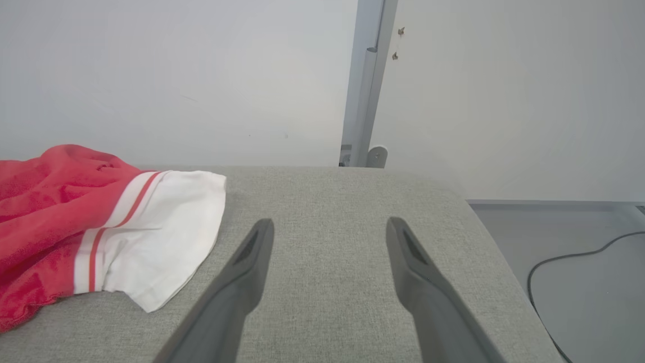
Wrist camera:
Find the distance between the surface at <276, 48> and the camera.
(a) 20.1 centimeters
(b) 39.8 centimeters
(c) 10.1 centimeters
(b)
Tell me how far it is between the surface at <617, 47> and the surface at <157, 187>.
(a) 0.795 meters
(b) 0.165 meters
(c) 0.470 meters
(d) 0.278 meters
(a)
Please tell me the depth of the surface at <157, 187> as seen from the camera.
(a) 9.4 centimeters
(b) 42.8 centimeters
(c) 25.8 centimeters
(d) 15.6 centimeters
(c)
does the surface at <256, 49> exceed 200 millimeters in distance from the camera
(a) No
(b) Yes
(b)
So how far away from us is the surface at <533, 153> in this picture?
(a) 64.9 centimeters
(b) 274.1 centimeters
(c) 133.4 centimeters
(a)
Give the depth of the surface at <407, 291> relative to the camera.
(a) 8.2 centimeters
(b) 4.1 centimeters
(a)
